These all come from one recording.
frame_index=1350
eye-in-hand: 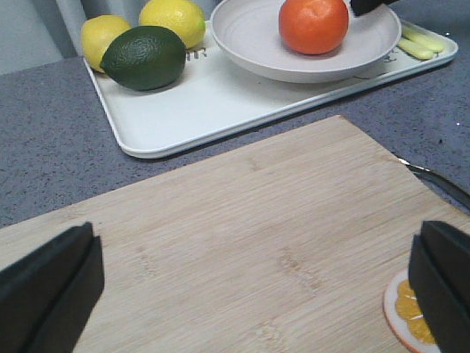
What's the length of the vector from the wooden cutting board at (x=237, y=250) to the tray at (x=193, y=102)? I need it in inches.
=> 8.4
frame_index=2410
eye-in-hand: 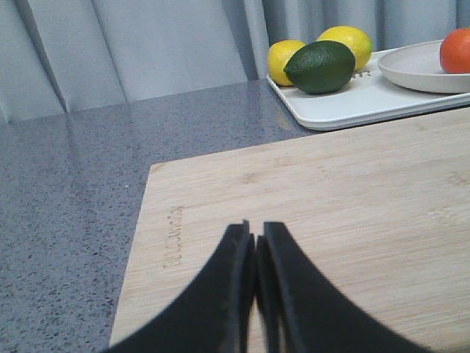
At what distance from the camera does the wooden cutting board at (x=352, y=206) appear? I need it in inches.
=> 10.6
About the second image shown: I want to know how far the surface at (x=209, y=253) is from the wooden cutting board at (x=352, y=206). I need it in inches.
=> 3.7
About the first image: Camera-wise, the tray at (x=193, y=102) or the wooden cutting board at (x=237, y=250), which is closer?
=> wooden cutting board
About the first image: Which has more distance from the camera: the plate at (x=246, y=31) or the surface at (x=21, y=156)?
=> plate at (x=246, y=31)
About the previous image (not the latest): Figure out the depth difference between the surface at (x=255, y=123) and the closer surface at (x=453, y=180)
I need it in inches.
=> 3.1
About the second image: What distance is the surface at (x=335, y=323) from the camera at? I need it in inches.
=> 2.8
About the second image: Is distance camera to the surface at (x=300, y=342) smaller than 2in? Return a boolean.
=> False
